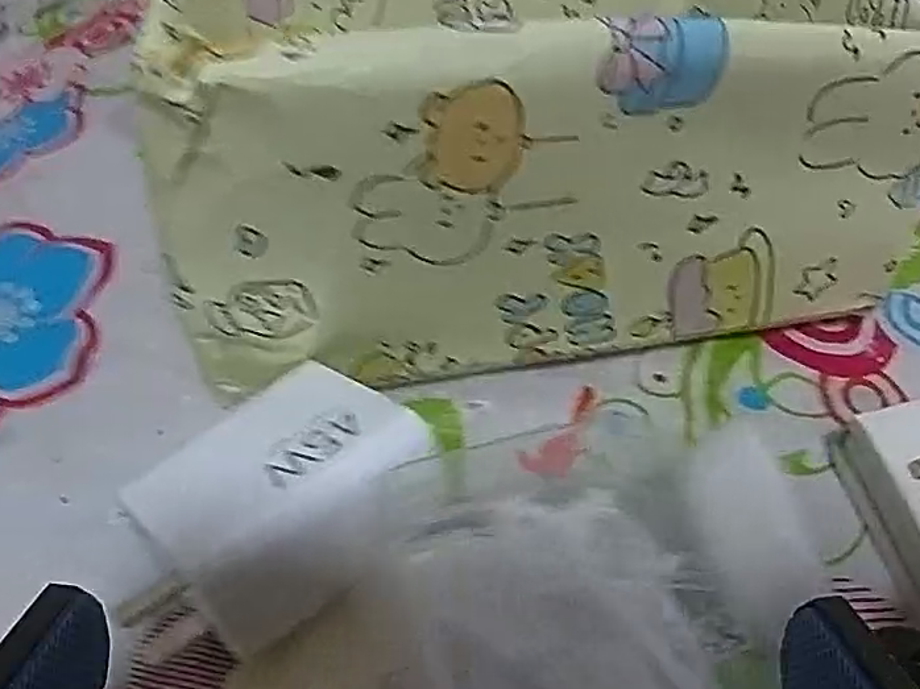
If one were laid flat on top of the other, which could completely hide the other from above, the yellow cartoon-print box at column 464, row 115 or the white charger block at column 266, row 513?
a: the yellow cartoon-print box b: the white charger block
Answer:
a
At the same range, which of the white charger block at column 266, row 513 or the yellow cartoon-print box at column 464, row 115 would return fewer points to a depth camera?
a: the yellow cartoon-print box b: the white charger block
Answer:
b
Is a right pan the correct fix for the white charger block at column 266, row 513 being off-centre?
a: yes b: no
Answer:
b
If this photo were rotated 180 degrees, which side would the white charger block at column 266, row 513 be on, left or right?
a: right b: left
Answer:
a
